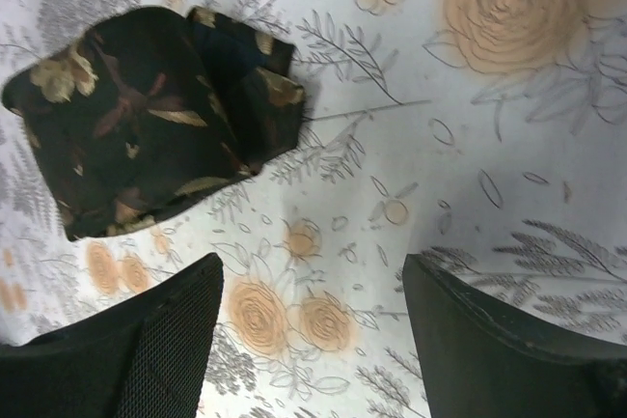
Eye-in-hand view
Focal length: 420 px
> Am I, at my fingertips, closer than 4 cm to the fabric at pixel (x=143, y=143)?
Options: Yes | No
No
